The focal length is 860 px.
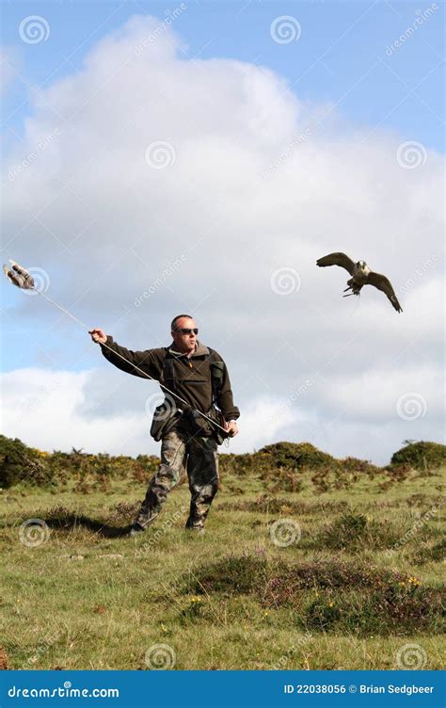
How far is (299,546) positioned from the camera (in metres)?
12.2

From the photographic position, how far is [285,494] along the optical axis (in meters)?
19.2

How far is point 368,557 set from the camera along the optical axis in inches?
451

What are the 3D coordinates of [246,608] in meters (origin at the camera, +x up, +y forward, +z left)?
(-2.59, 8.72, -0.23)

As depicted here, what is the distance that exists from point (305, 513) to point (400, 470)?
861 cm

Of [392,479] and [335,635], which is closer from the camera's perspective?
[335,635]

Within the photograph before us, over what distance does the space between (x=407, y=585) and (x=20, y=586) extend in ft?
15.1

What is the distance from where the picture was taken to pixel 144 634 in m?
8.01

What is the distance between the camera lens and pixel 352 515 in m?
13.1

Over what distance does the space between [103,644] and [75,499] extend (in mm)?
11277

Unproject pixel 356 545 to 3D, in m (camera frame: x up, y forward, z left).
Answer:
(-2.68, 11.98, -1.86)

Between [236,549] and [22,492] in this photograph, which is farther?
[22,492]

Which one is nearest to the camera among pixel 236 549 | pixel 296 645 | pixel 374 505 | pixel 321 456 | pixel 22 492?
pixel 296 645

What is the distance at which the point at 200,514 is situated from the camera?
43.4ft

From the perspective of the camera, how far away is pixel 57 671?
691cm

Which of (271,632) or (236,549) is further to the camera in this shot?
(236,549)

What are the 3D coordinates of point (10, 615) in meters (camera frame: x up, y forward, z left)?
(-2.70, 8.88, 2.20)

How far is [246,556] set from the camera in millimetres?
10148

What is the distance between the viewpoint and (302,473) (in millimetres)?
23828

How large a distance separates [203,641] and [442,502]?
33.8 ft

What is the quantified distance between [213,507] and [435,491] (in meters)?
6.27

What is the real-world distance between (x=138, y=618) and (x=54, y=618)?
83 centimetres

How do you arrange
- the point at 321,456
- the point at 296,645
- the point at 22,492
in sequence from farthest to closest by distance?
the point at 321,456 > the point at 22,492 > the point at 296,645
